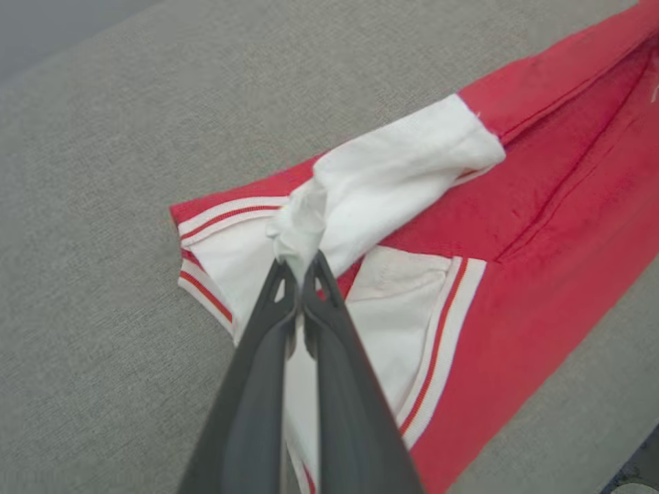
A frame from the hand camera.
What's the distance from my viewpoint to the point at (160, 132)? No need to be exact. 221 mm
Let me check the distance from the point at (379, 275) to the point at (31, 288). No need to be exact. 211 mm
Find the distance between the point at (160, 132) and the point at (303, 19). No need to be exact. 156 mm
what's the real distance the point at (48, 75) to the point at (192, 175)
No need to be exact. 172 mm
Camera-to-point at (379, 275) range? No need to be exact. 202 mm
